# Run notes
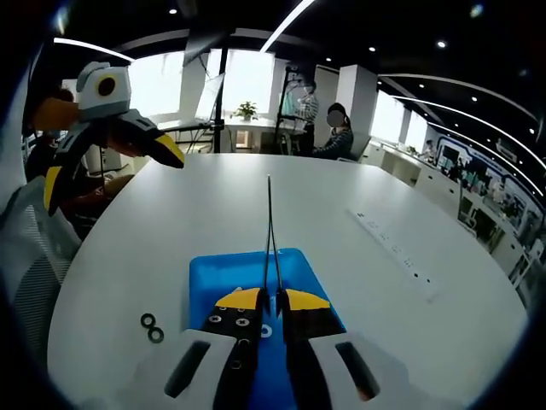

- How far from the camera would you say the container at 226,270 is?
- approximately 0.178 m
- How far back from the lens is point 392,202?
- approximately 0.501 m
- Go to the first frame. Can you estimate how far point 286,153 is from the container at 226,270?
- approximately 2.316 m
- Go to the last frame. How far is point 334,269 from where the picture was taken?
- approximately 0.248 m
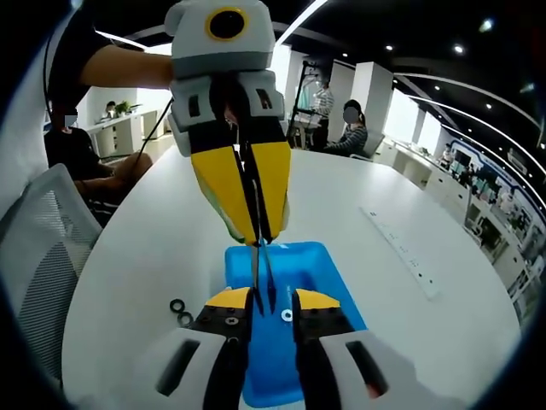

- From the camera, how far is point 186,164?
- approximately 0.487 m
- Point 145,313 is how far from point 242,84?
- approximately 0.248 m
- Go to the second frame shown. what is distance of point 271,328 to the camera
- approximately 0.166 m
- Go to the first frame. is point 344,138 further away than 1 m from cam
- yes
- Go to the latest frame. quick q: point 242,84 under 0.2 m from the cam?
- yes
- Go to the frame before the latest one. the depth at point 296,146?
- approximately 2.377 m
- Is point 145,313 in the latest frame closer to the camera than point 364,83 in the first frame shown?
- yes
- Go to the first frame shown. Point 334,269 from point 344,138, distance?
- approximately 1.909 m
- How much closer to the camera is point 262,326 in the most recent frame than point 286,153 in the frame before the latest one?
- 2.174 m
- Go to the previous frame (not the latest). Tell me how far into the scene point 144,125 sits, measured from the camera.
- approximately 0.159 m
